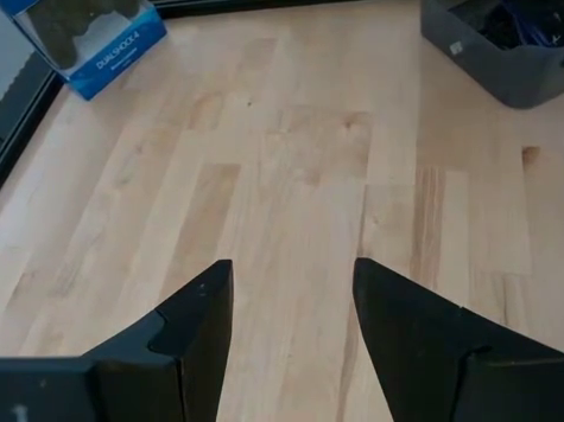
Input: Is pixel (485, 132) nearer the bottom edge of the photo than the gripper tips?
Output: No.
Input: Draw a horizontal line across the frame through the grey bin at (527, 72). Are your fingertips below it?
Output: Yes.
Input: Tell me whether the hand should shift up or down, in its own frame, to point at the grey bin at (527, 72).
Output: It's up in the gripper's frame.
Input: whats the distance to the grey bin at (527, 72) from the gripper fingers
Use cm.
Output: 36.6 centimetres away.
